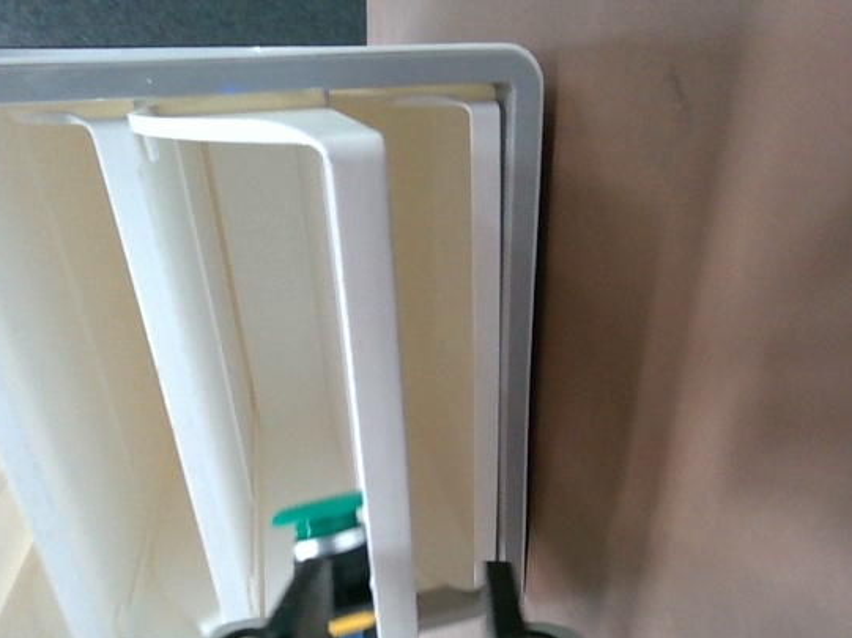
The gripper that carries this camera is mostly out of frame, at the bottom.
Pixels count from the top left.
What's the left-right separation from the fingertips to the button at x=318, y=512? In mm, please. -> 34 millimetres to the left, roughly.
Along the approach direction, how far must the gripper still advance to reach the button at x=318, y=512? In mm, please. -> Close to 58 millimetres.
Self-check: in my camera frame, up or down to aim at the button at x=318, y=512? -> Move the hand up.
